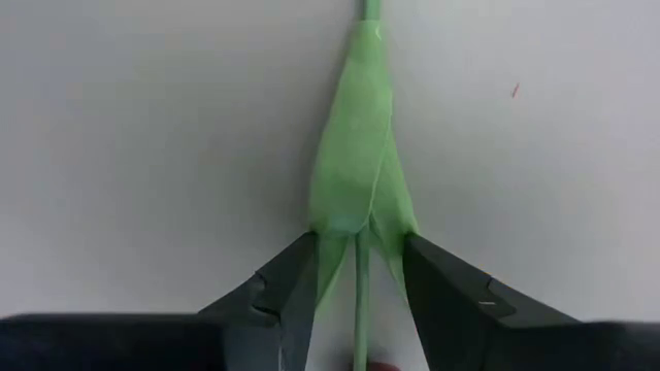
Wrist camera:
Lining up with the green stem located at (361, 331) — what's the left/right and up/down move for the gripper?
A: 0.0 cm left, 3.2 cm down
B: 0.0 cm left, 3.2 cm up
A
